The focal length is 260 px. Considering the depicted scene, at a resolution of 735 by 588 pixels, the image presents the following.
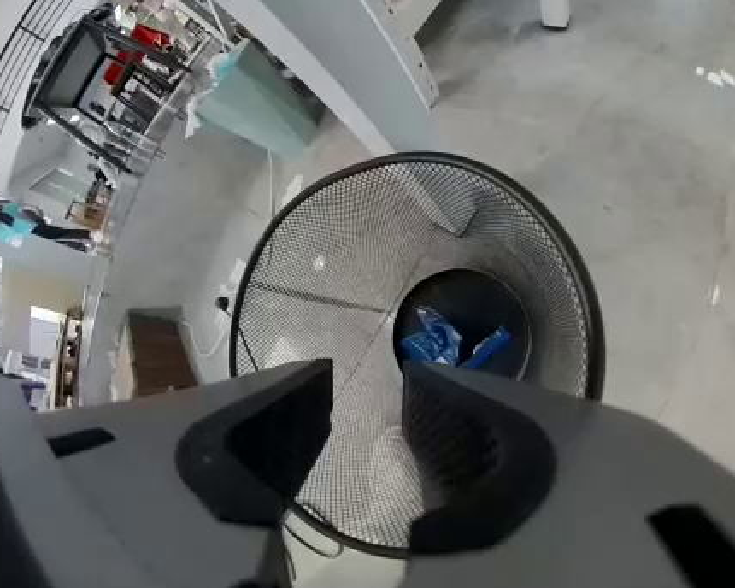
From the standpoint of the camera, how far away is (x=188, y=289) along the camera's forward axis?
0.881 metres

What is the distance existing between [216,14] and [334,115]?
44.4cm

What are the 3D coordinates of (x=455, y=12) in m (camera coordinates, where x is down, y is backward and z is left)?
(-0.719, -0.405, -0.243)

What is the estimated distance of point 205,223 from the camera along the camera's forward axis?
2.650 ft

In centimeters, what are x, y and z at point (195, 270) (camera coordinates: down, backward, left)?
(-6.2, -86.3, 64.2)

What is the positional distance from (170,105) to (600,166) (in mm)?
2022

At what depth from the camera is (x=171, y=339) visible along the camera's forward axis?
82.4 cm

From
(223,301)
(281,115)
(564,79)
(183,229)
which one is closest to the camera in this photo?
(564,79)

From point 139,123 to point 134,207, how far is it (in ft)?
5.889

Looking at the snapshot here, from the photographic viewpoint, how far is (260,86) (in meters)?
0.431

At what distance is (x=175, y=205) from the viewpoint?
27.60 inches

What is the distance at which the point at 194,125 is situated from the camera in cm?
45.3

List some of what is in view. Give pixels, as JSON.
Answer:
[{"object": "wrapper", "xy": [440, 339]}]

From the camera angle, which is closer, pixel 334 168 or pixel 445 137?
pixel 445 137

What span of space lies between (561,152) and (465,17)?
48.7cm

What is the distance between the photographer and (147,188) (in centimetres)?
60.9

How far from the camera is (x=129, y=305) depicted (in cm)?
74.8

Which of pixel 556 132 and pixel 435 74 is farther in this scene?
pixel 435 74
